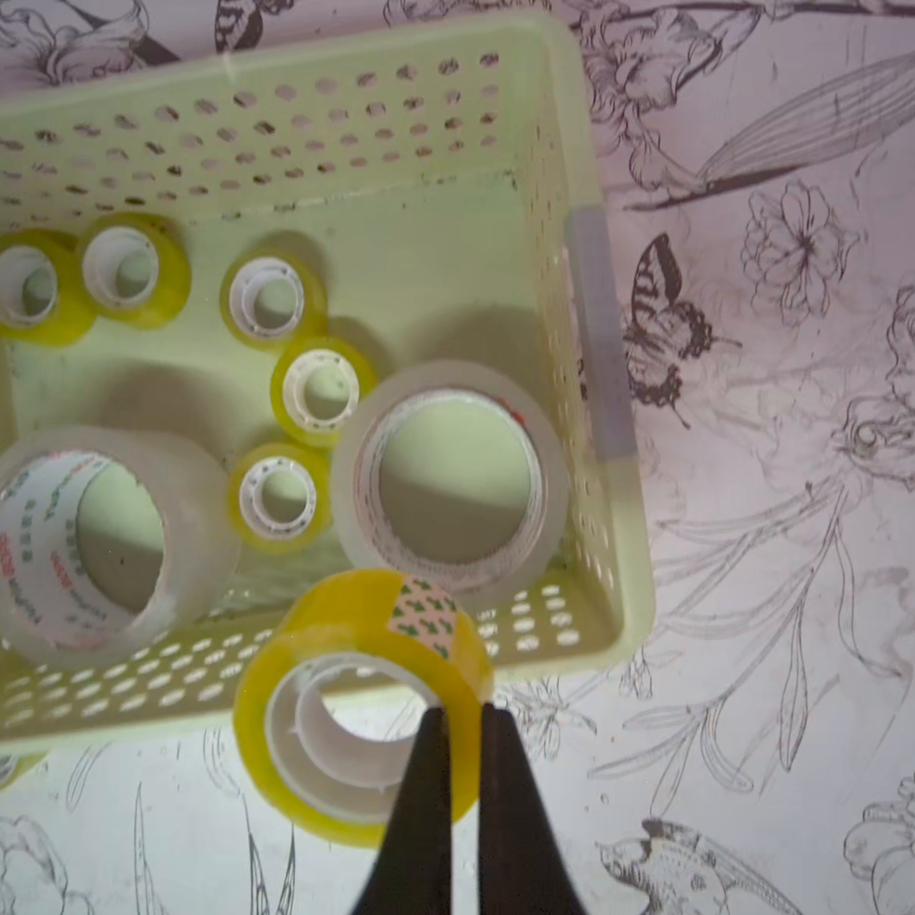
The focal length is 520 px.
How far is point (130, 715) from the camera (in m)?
0.185
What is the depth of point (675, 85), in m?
0.254
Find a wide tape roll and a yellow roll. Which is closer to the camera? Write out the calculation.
Wide tape roll: at (46, 605), depth ~ 22.7 cm
Yellow roll: at (132, 261), depth ~ 25.9 cm
Compare the depths: 22.7 < 25.9
Closer to the camera: wide tape roll
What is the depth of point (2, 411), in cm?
25.4
